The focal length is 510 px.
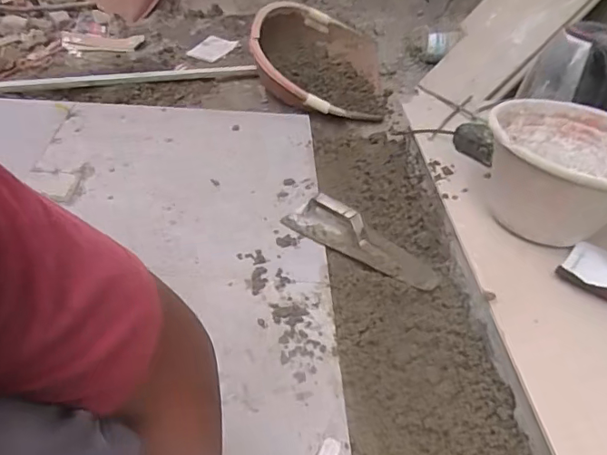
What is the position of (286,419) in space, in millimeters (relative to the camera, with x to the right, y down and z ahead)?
(-23, 246, 656)

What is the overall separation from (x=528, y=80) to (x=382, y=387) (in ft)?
2.33

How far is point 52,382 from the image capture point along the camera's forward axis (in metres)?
0.20

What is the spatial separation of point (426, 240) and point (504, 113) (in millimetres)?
247

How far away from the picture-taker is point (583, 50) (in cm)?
98.2

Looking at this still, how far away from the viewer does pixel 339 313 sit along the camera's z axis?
0.80m

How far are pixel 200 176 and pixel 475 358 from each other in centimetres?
61.0

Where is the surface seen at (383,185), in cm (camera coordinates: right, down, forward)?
(16.5, -8.9, 108.3)

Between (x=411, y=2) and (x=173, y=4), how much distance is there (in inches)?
36.78

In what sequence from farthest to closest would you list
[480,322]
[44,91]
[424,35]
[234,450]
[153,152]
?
[424,35]
[44,91]
[153,152]
[480,322]
[234,450]

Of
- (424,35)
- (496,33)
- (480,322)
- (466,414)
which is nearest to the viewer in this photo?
(466,414)

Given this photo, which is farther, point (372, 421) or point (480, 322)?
point (480, 322)

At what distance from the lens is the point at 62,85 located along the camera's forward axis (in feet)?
4.04

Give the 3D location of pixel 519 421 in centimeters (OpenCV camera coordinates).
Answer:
(26.2, 23.8, 65.1)

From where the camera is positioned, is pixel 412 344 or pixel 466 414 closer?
pixel 466 414

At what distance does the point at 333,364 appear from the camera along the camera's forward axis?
0.73 m

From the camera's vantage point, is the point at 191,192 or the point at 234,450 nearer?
the point at 234,450

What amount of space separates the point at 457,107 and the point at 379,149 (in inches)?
7.59

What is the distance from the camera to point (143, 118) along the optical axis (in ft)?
3.85

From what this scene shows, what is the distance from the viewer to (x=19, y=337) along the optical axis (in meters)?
0.18

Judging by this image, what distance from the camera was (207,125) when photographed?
1.19m

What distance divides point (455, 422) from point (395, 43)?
5.098 feet

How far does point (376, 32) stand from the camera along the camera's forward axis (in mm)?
1864
